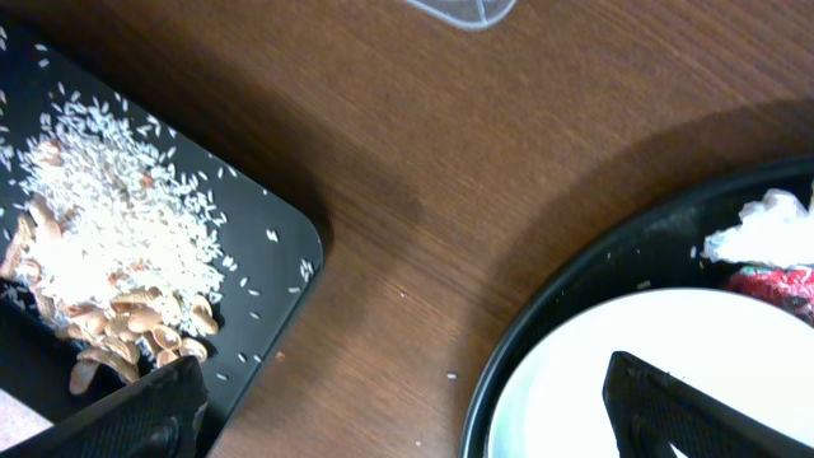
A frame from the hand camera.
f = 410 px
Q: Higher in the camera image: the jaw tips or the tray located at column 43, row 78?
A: the tray located at column 43, row 78
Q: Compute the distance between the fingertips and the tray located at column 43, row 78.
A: 289 mm
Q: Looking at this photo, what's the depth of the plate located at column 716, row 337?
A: 216 mm
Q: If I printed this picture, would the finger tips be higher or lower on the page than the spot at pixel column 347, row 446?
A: higher
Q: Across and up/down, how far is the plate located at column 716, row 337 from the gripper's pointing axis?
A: 164 mm right, then 74 mm down
